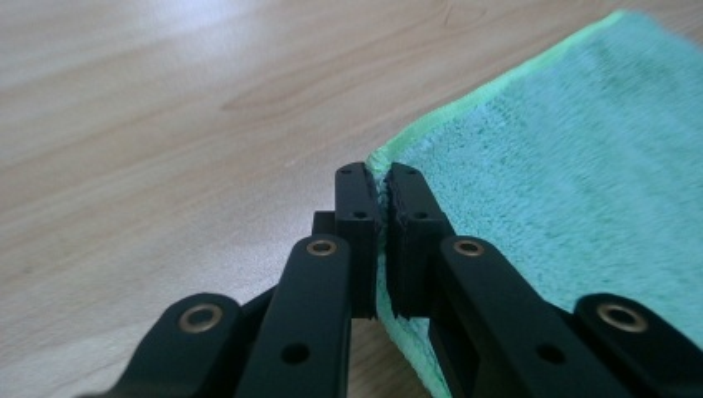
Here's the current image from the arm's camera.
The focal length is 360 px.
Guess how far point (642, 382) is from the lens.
4.8 cm
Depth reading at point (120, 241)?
12.1 cm
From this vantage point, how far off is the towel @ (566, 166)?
15.9 cm
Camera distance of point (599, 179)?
15.9 cm
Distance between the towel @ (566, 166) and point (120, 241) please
18.1 cm
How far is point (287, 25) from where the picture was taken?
17.5 cm
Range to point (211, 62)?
15.9 cm
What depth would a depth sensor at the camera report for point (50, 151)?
13.1 cm
